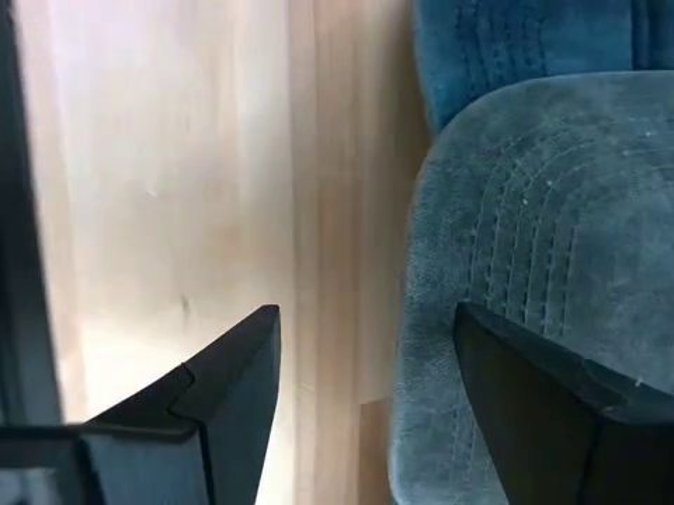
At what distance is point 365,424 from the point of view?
0.184m

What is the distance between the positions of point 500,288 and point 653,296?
3.8cm

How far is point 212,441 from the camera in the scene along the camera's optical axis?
58 mm

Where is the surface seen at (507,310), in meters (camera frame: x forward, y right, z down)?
(0.109, 0.041, 0.014)

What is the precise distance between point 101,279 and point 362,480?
0.430ft

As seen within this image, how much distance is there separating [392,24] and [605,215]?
94mm

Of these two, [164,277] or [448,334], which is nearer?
[448,334]

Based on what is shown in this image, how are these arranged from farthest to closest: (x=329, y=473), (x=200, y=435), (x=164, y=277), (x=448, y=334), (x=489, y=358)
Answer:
(x=329, y=473) → (x=164, y=277) → (x=448, y=334) → (x=489, y=358) → (x=200, y=435)

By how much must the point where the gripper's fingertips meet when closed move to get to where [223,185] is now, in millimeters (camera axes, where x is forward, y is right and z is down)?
(31, -45, -38)

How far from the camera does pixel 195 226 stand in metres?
0.139

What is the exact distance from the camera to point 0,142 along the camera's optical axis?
0.114 metres

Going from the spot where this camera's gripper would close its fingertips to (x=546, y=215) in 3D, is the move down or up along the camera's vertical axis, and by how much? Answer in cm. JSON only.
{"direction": "up", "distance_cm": 2.7}

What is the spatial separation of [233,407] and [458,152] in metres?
0.075

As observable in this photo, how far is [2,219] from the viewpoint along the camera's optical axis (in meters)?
0.117

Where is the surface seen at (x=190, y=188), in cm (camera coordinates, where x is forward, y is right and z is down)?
(13.6, -4.4, -1.9)

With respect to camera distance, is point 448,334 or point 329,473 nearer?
point 448,334

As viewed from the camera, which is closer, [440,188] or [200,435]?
[200,435]

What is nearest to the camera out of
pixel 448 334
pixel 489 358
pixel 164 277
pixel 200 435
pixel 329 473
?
pixel 200 435

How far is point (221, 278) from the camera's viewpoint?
0.146m

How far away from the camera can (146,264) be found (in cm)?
13.5

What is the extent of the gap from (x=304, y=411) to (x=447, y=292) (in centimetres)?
8.7

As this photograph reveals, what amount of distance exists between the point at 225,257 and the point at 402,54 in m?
0.091

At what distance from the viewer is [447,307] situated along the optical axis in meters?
0.110

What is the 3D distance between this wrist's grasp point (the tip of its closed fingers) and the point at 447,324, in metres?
0.017

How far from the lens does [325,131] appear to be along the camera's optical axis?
0.151 meters

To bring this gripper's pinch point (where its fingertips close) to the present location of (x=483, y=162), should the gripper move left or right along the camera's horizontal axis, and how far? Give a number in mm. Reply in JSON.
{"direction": "right", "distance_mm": 24}

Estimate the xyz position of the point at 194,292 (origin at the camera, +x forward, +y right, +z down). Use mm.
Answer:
(143, -45, 13)
